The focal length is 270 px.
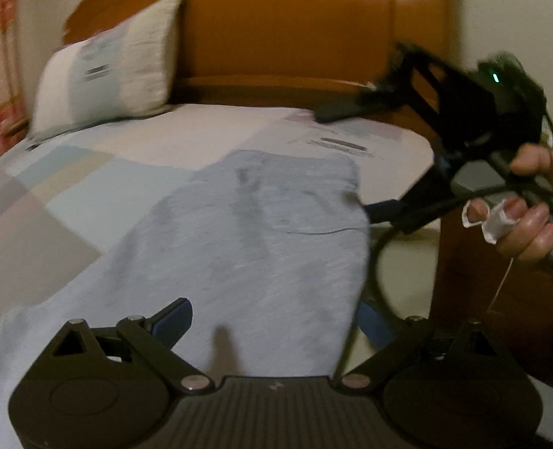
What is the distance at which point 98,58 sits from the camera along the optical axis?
523 mm

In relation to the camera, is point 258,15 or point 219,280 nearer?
point 219,280

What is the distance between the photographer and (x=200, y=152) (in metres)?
0.42

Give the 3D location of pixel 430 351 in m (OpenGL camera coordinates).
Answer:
(0.056, -0.046, -0.080)

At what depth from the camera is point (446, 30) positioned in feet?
1.12

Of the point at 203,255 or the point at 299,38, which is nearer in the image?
the point at 203,255

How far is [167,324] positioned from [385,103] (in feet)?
0.52

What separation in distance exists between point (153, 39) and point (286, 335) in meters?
0.72

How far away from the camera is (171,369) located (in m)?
0.06

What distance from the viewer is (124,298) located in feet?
0.68

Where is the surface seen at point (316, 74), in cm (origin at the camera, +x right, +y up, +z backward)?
(8.4, 32.2, -52.0)

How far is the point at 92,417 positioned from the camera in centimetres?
3.7

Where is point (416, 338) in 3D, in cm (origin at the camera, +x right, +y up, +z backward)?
(4.7, -3.7, -7.6)

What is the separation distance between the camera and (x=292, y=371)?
0.16m

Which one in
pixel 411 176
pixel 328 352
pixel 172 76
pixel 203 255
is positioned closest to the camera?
pixel 328 352

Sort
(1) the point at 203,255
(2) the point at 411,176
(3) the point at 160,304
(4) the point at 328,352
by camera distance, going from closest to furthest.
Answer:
(4) the point at 328,352
(3) the point at 160,304
(1) the point at 203,255
(2) the point at 411,176

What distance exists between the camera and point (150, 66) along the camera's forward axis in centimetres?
54.7

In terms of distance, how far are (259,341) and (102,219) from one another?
0.25 m

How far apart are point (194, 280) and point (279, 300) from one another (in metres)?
0.07

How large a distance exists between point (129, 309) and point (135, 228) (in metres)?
0.11

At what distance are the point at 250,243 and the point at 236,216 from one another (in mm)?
30

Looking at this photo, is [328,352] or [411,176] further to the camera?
[411,176]

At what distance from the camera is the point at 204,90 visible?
0.65 meters
